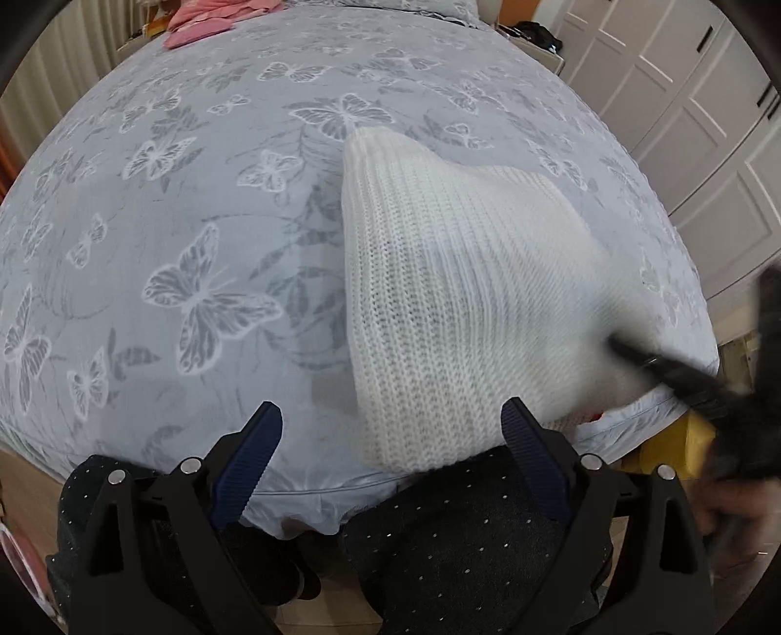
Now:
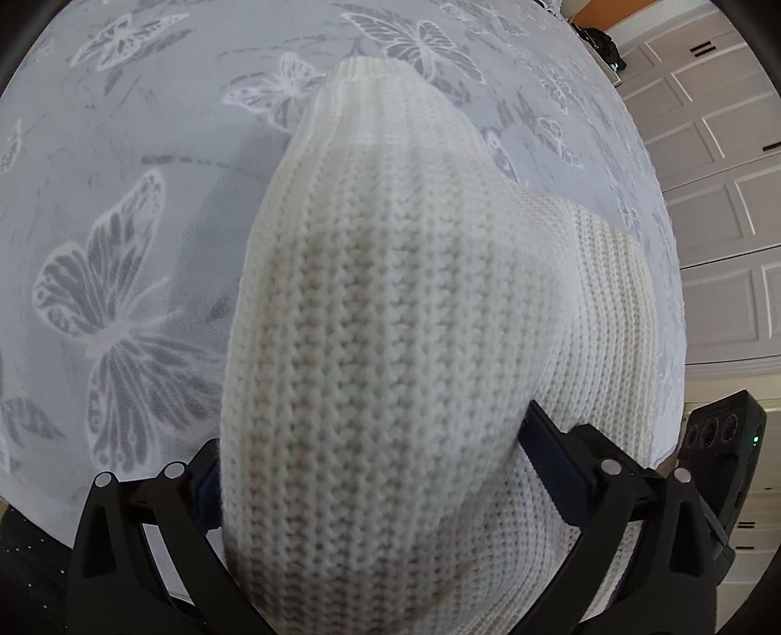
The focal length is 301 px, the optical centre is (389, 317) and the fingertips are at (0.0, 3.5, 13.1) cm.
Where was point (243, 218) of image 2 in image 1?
[264, 234]
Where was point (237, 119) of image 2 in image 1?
[247, 192]
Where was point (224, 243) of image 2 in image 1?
[253, 246]
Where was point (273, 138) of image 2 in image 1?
[268, 196]
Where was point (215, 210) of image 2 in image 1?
[248, 233]
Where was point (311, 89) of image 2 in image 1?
[282, 167]
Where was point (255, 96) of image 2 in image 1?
[253, 178]
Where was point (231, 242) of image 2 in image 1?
[256, 245]
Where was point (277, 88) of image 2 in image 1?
[264, 171]
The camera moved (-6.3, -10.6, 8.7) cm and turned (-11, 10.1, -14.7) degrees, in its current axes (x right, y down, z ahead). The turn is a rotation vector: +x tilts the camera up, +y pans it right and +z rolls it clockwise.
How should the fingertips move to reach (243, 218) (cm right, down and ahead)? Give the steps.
Same point in image 1: (264, 234)
Lens distortion: too large to triangulate
Estimated depth ~ 11.7 cm
Right of the camera ~ -6.4 cm
Down from the camera ~ -4.4 cm
Offset = (right, down, depth) - fingertips = (-6.4, -4.4, 11.7) - (0.0, 3.5, 13.1) = (-6.4, -7.9, -1.4) cm
Would closing now pinch that exact spot? no
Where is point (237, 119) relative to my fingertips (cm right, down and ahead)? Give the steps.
Same point in image 1: (247, 192)
Lens distortion: large, but it has little effect on this depth
With the camera's turn undone = (247, 192) rotated by (11, -10.1, 14.7) degrees = (207, 50)
Disparity in y = 50 - 119 = -69 px
Pixels from centre = 50 - 317 = -267 px
Depth = (focal length * move down - pixels from centre * move ahead) / disparity = (301 * (-10.6) - (-267) * 8.7) / (-69) = (-3190.6 - (-2322.9)) / (-69) = -867.7 / (-69) = 12.6 cm
Right of the camera ~ -8.6 cm
Down from the camera ~ -11.1 cm
Offset = (right, down, depth) - fingertips = (-8.6, -11.1, 12.6) - (0.0, 3.5, 13.1) = (-8.6, -14.6, -0.5) cm
Would closing now pinch that exact spot? no
